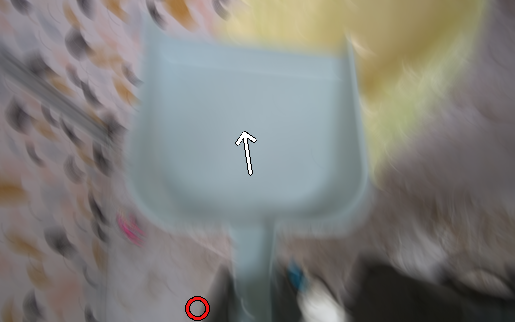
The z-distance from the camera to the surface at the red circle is 34 centimetres.
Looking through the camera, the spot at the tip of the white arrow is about 12 centimetres away.
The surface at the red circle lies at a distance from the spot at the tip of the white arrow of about 36 centimetres.
